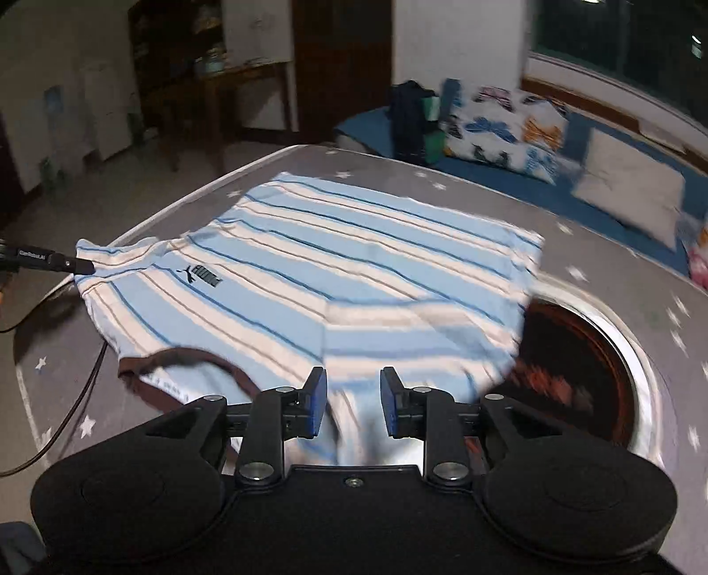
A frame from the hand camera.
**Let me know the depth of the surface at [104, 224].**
181.4cm

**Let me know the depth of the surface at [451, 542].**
3.9cm

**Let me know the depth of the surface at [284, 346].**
28.6cm

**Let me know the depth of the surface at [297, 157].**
63.6cm

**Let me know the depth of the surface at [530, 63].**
161.2cm

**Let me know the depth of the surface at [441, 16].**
140.3cm

